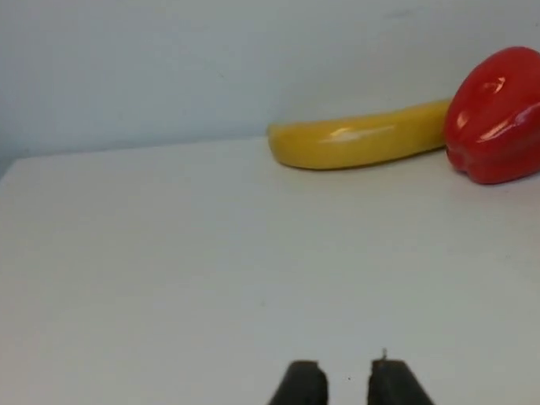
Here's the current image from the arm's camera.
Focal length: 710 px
Need the camera-distance difference: the spot at pixel (x=71, y=314) minus the spot at pixel (x=325, y=365). (Unit: inches) Leave out the unit. -> 2.8
Give me the depth of the spot at pixel (x=161, y=339). (Unit: inches) Leave out the unit. -> 15.5
What depth would a depth sensor at the camera report for the spot at pixel (x=304, y=327)? (Unit: inches) Leave out the unit. -> 15.0
From where the camera stands, is the spot at pixel (x=442, y=156) or the spot at pixel (x=53, y=300) closer? -> spot at pixel (x=53, y=300)
